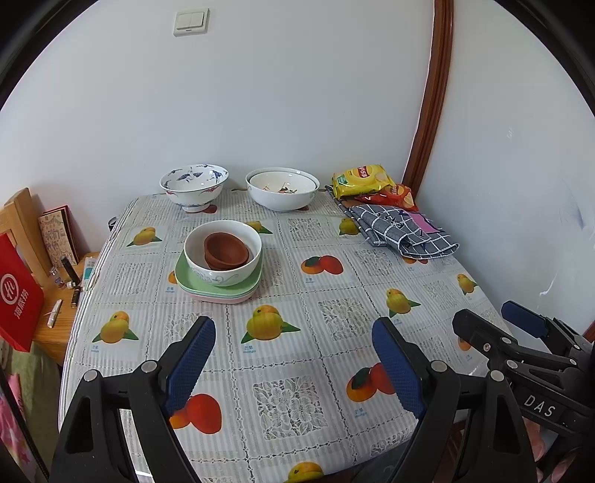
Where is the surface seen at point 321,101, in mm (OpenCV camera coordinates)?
(83, -467, 560)

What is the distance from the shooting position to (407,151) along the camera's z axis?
0.729 m

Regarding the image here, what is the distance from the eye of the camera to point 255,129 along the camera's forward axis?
571mm

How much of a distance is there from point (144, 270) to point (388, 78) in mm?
869

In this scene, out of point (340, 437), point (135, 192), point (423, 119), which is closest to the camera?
point (340, 437)

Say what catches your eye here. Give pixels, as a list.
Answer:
- blue-patterned bowl [193, 185]
- big white bowl [282, 187]

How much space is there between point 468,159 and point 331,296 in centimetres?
65.0

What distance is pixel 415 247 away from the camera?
50.3 centimetres

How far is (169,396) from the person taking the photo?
0.206 ft

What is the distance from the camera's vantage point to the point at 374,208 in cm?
57.0

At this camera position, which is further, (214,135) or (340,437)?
(214,135)

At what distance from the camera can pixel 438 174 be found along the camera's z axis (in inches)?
26.31

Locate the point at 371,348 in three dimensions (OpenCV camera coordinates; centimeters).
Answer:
(11.6, 13.5, 31.3)

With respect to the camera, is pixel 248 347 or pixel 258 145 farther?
pixel 258 145

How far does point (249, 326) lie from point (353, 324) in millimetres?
160

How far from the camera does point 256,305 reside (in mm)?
352

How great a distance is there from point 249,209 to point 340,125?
0.393 meters

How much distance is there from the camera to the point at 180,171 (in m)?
0.545
